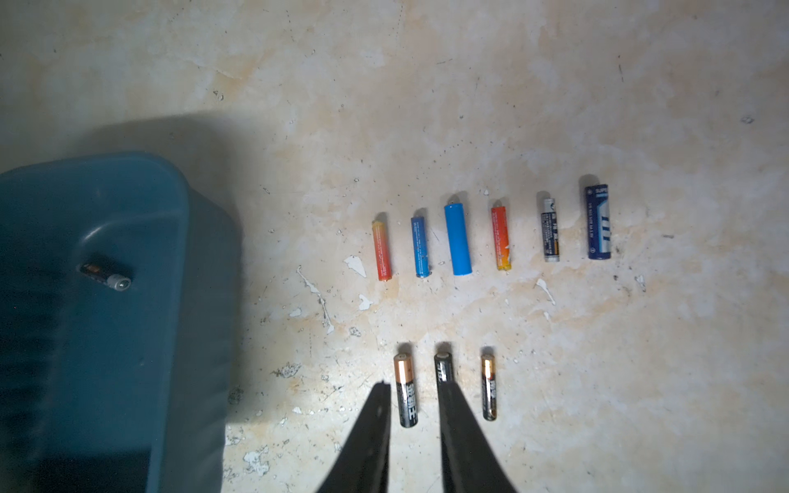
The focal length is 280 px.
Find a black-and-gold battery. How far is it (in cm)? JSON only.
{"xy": [404, 365], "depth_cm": 20.5}
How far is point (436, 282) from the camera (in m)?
0.213
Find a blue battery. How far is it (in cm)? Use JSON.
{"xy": [453, 211], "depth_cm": 19.8}
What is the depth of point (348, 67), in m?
0.218
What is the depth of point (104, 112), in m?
0.246
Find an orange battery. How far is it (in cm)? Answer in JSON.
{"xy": [499, 213], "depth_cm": 19.7}
